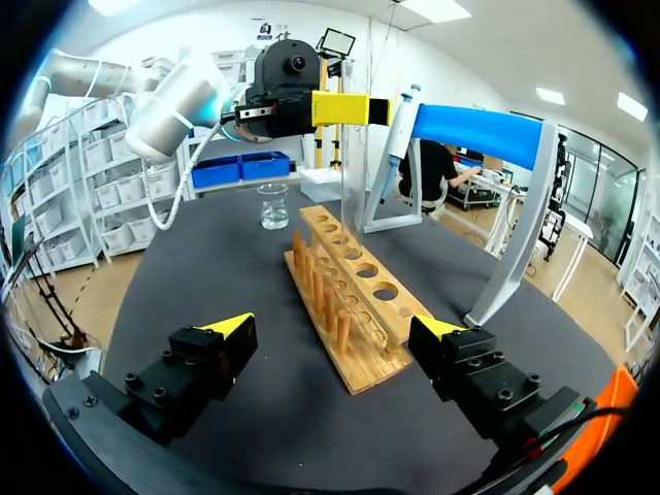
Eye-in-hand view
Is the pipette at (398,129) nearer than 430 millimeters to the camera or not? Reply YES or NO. YES
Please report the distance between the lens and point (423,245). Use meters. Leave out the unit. 0.407
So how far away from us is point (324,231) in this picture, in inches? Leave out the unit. 10.5
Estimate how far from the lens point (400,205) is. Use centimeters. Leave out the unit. 59.7
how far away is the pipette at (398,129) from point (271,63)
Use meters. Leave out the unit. 0.237
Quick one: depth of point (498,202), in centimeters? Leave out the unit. 317.6
